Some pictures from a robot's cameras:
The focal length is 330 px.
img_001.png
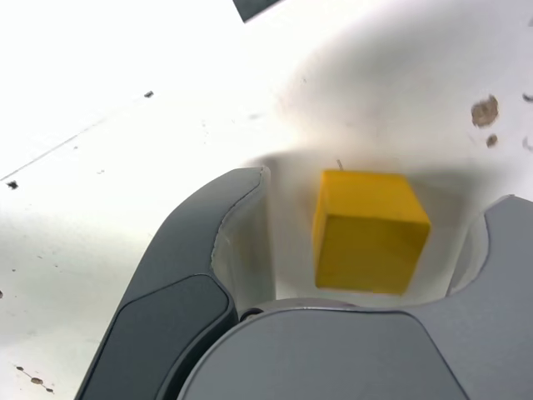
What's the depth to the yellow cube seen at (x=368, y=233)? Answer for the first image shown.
About 0.126 m.
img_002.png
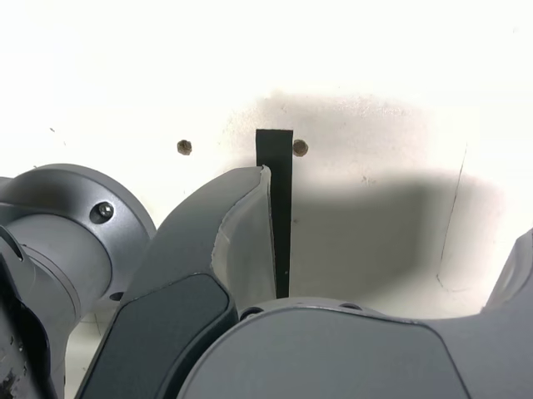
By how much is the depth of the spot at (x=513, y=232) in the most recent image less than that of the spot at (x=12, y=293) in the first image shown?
0.044 m.
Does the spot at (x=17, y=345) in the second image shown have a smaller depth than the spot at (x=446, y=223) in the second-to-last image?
Yes.
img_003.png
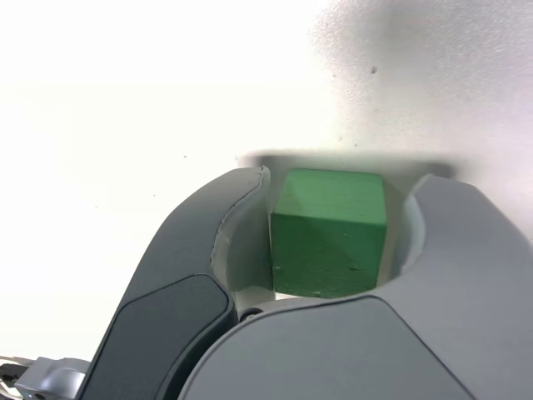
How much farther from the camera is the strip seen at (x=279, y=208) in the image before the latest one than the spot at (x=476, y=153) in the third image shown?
0.069 m.
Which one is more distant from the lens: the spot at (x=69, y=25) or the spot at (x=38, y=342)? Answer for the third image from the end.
The spot at (x=38, y=342).
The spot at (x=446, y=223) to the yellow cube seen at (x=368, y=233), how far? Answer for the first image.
About 0.068 m.
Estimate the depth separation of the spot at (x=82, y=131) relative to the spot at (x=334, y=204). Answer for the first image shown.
About 0.029 m.
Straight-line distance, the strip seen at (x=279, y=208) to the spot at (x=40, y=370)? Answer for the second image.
About 0.139 m.
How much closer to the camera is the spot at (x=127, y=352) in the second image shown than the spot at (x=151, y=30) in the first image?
0.071 m.
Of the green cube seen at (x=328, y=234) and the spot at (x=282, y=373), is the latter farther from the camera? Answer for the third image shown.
No.
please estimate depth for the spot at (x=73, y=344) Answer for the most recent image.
About 0.296 m.
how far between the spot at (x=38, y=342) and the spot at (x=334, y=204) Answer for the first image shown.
About 0.274 m.
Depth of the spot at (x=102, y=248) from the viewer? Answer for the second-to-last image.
About 0.187 m.
